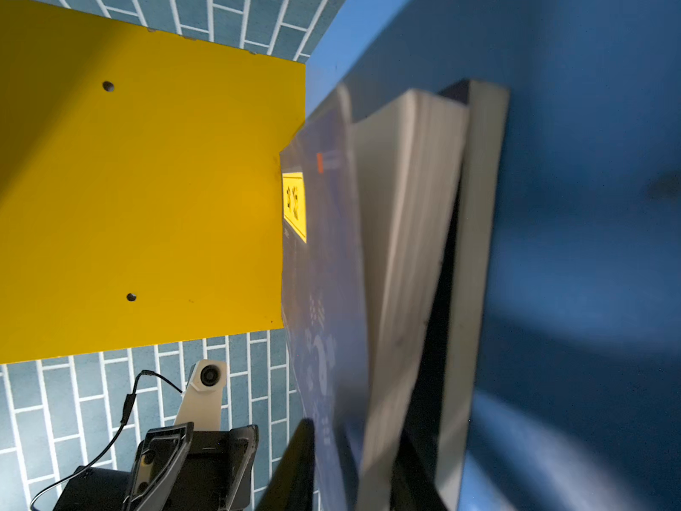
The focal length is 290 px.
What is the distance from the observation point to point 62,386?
473 mm

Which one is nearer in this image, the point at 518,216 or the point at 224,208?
the point at 518,216

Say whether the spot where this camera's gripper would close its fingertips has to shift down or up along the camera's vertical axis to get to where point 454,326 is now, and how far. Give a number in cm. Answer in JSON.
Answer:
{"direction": "up", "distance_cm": 3.6}

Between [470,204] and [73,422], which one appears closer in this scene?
[470,204]

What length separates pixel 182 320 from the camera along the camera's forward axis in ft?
0.714

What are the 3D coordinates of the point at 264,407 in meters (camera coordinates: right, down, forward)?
(-0.164, 0.310, 0.617)

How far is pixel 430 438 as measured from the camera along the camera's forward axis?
85mm

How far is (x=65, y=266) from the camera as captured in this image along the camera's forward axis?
0.609ft

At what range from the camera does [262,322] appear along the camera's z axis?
243 millimetres

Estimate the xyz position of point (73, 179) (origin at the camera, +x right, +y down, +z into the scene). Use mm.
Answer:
(-167, -44, 181)

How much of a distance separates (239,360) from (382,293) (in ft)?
1.942

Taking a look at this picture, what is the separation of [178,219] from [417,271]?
196 millimetres

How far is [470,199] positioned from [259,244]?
0.613 ft

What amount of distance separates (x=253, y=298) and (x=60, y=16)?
19.6 centimetres

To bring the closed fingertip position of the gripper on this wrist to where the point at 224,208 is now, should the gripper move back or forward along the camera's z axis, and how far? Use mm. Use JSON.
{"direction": "forward", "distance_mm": 123}

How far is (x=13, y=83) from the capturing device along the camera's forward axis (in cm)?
16.5

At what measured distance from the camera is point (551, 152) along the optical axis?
2.43 inches

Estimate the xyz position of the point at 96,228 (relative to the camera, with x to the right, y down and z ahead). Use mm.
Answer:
(-160, -17, 189)

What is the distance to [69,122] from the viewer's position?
0.176m

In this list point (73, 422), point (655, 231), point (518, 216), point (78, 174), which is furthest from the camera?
point (73, 422)

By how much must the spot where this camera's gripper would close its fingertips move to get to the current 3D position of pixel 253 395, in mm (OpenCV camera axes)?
(-186, 225, 509)

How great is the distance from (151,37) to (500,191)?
0.741 ft

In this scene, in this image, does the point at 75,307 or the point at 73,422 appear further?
the point at 73,422

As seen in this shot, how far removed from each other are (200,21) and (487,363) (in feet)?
1.596

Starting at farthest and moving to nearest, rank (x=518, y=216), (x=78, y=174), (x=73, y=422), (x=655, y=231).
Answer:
1. (x=73, y=422)
2. (x=78, y=174)
3. (x=518, y=216)
4. (x=655, y=231)

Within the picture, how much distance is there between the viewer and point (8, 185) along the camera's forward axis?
0.170m

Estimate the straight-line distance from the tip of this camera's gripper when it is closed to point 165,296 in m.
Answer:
0.176
